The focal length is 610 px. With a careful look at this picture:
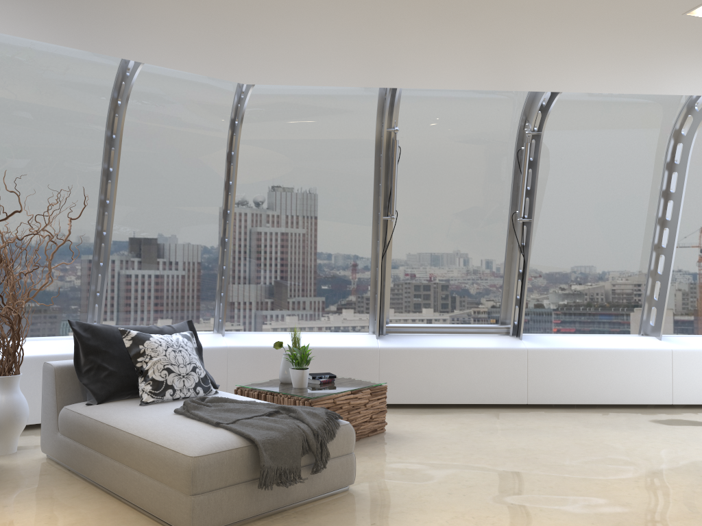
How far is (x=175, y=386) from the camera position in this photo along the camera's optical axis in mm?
4181

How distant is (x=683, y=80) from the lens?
188 inches

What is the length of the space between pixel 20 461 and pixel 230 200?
120 inches

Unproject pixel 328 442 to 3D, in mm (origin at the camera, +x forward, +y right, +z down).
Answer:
(3555, -134, 1048)

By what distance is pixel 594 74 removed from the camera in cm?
466

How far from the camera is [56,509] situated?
337 cm

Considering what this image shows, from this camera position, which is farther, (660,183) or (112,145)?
(660,183)

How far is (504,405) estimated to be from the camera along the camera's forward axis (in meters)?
6.46

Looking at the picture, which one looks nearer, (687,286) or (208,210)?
(208,210)

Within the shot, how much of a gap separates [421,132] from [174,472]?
4273 millimetres

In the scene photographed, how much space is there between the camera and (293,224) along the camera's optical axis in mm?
6415

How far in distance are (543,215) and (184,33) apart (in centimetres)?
415

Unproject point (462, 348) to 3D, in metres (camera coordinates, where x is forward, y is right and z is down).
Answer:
(6.27, 1.15, 0.89)

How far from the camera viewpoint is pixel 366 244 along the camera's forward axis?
6503 millimetres

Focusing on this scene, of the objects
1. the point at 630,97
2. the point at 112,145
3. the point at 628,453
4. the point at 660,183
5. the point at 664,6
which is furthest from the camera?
the point at 660,183

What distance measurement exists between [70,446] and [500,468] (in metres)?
2.89

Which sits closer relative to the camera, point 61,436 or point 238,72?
point 61,436

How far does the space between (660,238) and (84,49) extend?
5847mm

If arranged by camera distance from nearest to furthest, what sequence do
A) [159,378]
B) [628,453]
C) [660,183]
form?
[159,378], [628,453], [660,183]

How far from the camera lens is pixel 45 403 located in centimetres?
433

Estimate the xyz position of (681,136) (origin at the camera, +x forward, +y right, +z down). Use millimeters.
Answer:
(6230, 3383, -1296)

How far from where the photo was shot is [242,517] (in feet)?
10.4

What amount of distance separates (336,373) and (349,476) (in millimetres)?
2498
